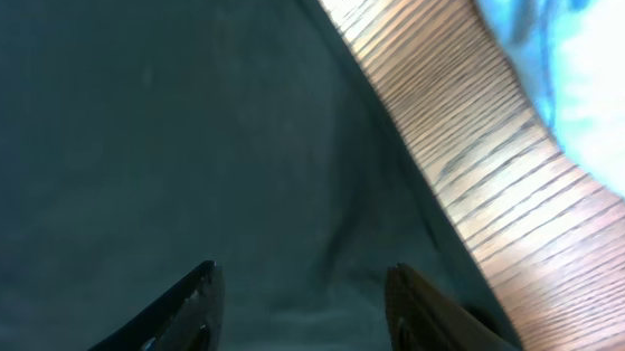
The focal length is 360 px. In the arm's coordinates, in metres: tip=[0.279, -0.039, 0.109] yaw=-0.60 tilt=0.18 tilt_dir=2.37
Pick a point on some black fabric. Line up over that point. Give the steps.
Black fabric: pixel (176, 139)
Spot straight below the gripper: (340, 131)
Error right in the picture ~ -0.099 m
Error up in the picture ~ -0.012 m
Picture right, in the arm's axes = (cos(yaw), sin(yaw)) = (cos(-0.60), sin(-0.60)) = (0.825, -0.565)
Picture up, in the arm's axes = (-sin(yaw), cos(yaw)) = (0.565, 0.825)
Move = error right * picture right + error up * picture up = -0.099 * (0.825, -0.565) + (-0.012) * (0.565, 0.825) = (-0.088, 0.046) m
New position = tip + move = (0.279, -0.039) + (-0.088, 0.046) = (0.191, 0.007) m
Distance to move = sqrt((-0.088)**2 + 0.046**2) = 0.099 m
Lined up to begin with (within 0.02 m)? 0.099 >= 0.02, so no
